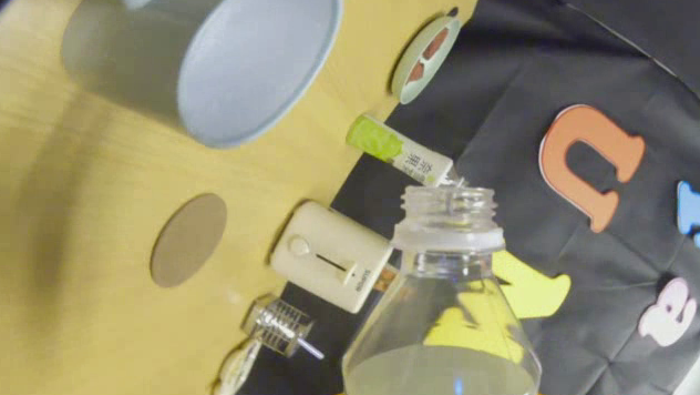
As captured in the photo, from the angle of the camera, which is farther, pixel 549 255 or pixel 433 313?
pixel 549 255

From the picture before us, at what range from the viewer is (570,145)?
2.442ft

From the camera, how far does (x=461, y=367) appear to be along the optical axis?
77 millimetres

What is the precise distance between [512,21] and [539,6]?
112 mm

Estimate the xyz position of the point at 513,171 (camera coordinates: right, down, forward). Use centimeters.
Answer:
(36.8, -7.7, 75.7)

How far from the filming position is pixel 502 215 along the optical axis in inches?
29.97

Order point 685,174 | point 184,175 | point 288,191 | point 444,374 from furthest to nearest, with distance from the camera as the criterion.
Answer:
point 685,174
point 288,191
point 184,175
point 444,374

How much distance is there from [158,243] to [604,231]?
3.048 ft

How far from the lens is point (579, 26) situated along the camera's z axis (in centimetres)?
70.6

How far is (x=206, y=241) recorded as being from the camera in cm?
36.0

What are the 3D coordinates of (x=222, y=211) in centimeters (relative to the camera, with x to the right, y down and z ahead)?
(-13.8, 1.2, 36.5)

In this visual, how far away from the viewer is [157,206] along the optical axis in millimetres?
264

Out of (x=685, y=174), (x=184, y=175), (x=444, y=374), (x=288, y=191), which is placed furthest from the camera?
(x=685, y=174)

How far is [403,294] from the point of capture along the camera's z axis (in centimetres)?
9.9

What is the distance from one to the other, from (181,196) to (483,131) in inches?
26.43

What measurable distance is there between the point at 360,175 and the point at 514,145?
0.361 m

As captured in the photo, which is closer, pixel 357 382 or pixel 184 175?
pixel 357 382

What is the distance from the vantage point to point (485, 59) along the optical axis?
749 millimetres

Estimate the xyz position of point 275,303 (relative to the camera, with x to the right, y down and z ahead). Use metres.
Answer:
(-0.142, 0.208, 0.607)

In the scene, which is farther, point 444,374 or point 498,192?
point 498,192

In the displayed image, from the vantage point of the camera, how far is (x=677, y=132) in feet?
2.248

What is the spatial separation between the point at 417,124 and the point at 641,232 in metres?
0.687

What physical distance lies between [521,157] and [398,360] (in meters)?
0.786
